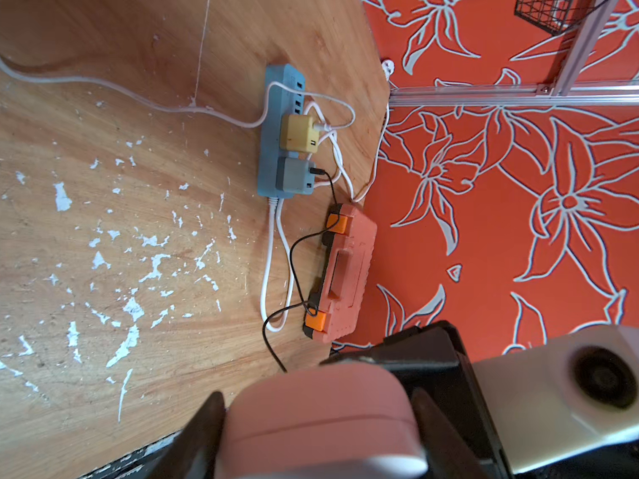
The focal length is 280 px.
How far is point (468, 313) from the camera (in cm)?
70.4
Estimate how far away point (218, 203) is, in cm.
34.0
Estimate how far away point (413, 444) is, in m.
0.071
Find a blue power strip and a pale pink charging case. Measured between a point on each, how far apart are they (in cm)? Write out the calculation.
Blue power strip: at (284, 102), depth ≈ 36.4 cm
Pale pink charging case: at (321, 441), depth ≈ 6.7 cm
Offset across the image ≈ 21.8 cm
Depth offset = 36.4 − 6.7 = 29.7 cm
Straight-line distance = √(offset across the image² + depth offset²) = √(21.8² + 29.7²) = 36.8 cm
